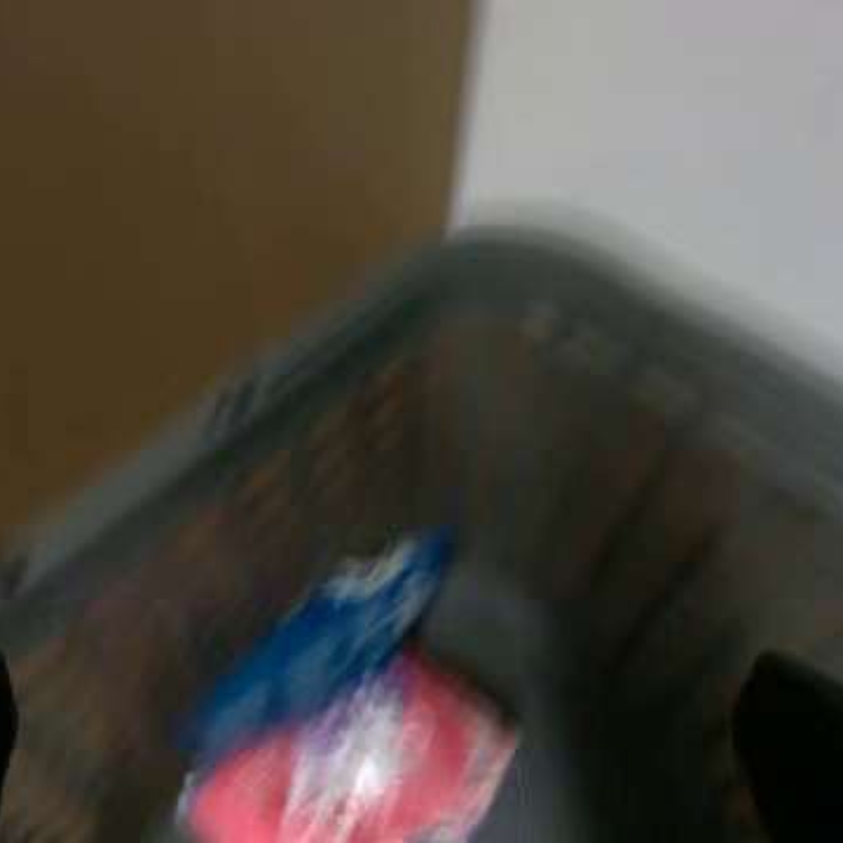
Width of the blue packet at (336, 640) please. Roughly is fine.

~0.05 m

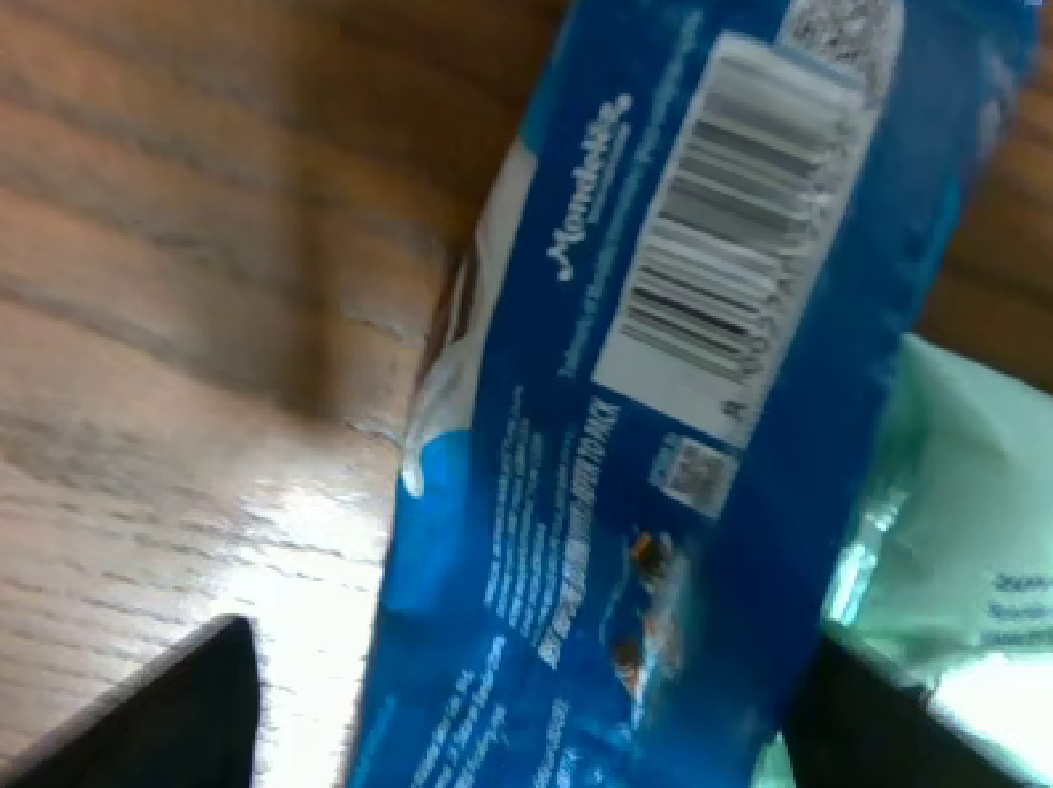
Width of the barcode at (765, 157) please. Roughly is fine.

~0.02 m

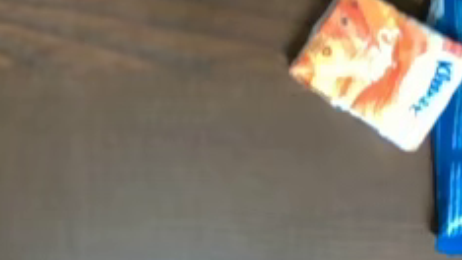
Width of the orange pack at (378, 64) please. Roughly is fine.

~0.07 m

